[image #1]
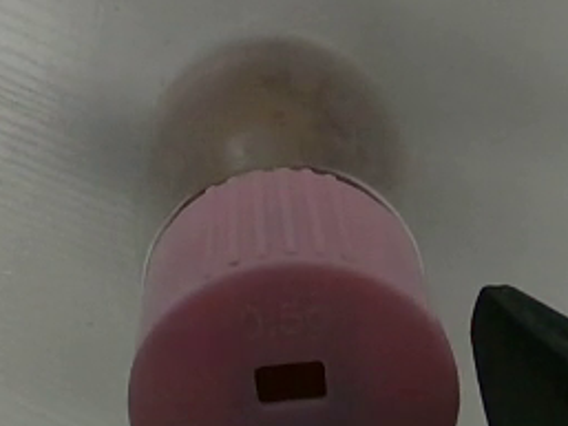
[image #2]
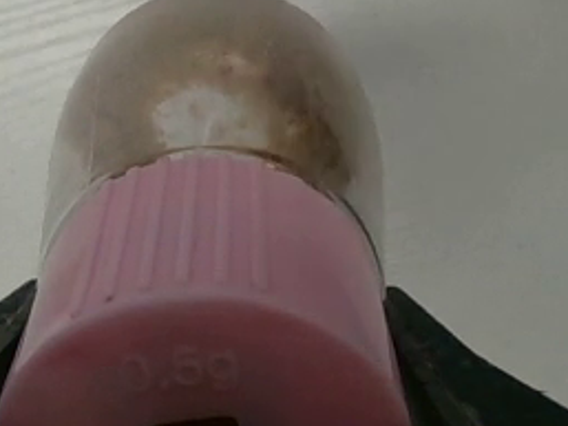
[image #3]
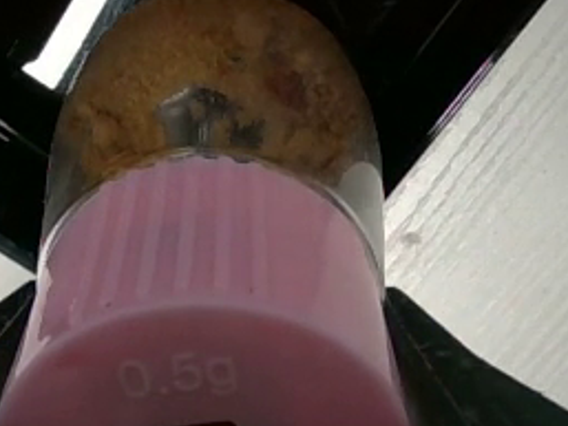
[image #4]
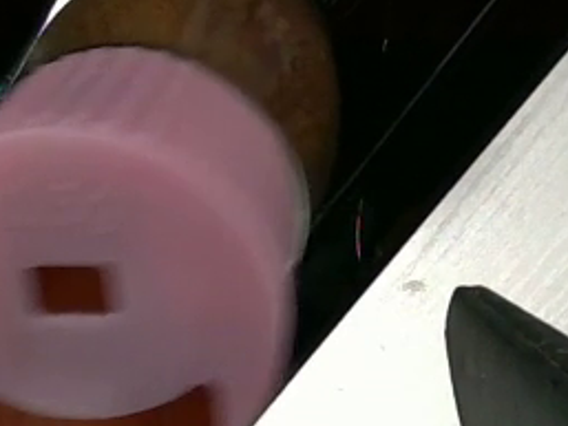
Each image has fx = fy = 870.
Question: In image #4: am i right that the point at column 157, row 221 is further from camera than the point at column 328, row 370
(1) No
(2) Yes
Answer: (1) No

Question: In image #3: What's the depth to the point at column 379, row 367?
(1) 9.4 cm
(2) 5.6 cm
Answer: (1) 9.4 cm

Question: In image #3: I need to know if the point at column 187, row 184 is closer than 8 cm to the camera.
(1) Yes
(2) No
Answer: (2) No

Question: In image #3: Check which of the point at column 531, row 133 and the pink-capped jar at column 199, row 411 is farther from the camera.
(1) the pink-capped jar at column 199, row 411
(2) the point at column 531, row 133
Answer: (2) the point at column 531, row 133

